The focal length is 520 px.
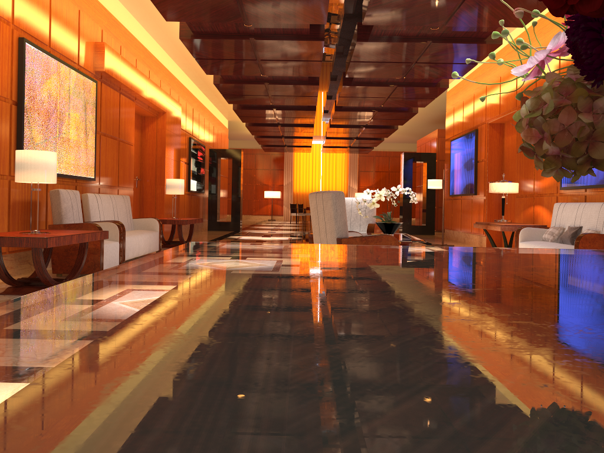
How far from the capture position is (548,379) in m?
0.28

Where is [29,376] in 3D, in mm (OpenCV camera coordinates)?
(-142, 89, 273)

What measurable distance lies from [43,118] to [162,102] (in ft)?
15.7

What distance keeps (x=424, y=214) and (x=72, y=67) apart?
11.7 metres

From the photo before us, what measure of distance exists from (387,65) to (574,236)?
422 centimetres

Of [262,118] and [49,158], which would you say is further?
[262,118]

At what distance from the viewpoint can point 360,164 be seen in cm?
2743

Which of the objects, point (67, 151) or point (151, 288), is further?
point (67, 151)

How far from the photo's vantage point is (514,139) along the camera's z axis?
34.4ft

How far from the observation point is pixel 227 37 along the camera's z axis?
7.78 m

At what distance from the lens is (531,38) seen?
895cm

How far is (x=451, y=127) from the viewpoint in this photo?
44.8 ft

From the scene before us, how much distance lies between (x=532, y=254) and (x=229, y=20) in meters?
6.61

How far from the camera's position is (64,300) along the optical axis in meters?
0.48

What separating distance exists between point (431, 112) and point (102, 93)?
13.0 meters

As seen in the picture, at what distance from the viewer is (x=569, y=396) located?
26 centimetres

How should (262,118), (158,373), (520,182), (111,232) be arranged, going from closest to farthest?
1. (158,373)
2. (111,232)
3. (520,182)
4. (262,118)

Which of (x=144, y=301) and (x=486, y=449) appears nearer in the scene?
(x=486, y=449)

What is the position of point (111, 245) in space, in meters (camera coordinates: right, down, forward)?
(-2.19, 0.45, 5.99)

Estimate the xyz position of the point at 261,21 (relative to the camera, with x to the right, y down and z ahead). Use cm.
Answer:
(-55, -246, 699)

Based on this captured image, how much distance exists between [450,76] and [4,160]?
24.8 feet

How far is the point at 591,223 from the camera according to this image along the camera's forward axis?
20.8ft

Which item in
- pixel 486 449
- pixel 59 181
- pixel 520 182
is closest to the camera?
pixel 486 449
